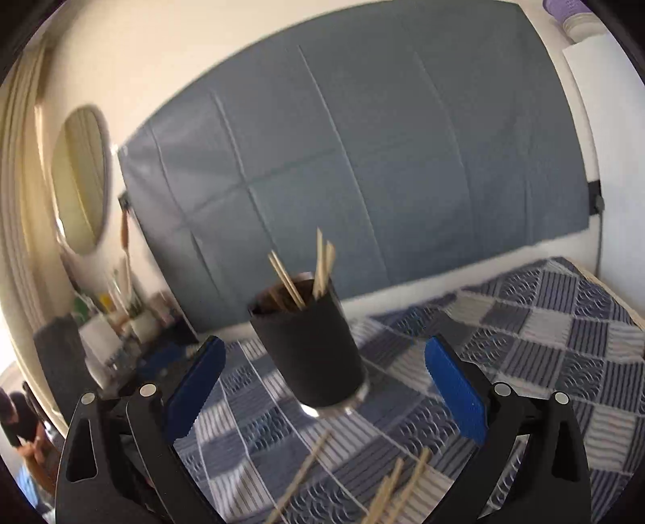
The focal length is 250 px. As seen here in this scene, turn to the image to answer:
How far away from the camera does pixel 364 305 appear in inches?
20.13

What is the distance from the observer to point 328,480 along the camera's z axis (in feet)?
0.63

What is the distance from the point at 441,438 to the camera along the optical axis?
7.58 inches

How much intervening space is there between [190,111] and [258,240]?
0.35 m

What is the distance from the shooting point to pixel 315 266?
1.688 ft

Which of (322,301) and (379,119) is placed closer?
(322,301)

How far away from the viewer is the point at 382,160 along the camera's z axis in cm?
40.9

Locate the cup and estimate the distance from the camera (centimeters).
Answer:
[310, 352], 25.4 centimeters

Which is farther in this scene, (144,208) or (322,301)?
(144,208)

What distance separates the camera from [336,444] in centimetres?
23.6

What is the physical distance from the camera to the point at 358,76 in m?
0.35

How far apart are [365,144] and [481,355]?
390 mm

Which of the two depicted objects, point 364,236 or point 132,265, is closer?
point 364,236

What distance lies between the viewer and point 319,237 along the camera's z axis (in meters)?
0.47

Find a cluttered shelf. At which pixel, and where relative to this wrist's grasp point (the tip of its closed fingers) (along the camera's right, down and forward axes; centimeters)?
(121, 315), offset (-70.6, 13.0, 52.3)

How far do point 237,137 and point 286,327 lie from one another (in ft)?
1.31

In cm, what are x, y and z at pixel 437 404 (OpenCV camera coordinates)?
(13.6, 16.0, 23.5)

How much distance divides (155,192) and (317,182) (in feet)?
1.40

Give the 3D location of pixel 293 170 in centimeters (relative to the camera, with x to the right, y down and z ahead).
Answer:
(-5.3, -18.4, 44.3)

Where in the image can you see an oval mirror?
(81, 177)
